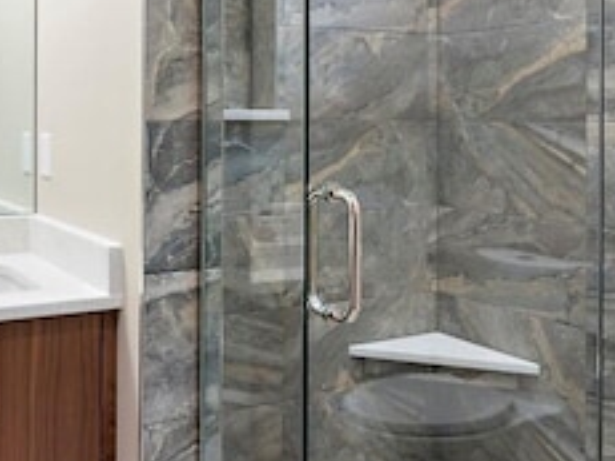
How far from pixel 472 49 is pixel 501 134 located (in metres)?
0.26

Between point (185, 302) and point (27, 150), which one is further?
point (27, 150)

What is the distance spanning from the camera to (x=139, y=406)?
67.0 inches

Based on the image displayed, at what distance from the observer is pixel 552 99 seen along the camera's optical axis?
242 cm

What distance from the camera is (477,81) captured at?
2.42m

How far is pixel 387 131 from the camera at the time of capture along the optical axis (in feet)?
7.19

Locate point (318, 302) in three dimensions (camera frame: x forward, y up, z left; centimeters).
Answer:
(179, -15, -1)

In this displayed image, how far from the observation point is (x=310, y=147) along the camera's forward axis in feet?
5.51

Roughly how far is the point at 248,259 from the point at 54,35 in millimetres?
829

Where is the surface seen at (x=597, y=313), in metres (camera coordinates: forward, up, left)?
(2.38, -0.20, -0.73)

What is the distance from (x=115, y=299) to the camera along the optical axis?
1727mm

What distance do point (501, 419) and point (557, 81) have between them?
97 cm

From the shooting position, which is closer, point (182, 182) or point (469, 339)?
point (182, 182)

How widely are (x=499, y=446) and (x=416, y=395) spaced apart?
27 centimetres

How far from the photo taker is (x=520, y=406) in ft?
8.20

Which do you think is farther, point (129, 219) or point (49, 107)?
point (49, 107)

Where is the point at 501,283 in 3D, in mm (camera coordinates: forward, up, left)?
(2551, -139, -535)

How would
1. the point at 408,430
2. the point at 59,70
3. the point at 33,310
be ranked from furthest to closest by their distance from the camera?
the point at 408,430 > the point at 59,70 > the point at 33,310

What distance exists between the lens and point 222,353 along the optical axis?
173cm

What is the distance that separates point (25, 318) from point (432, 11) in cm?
141

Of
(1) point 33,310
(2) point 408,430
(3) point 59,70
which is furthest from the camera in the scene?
(2) point 408,430

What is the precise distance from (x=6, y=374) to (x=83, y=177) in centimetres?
51

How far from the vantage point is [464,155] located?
8.05ft
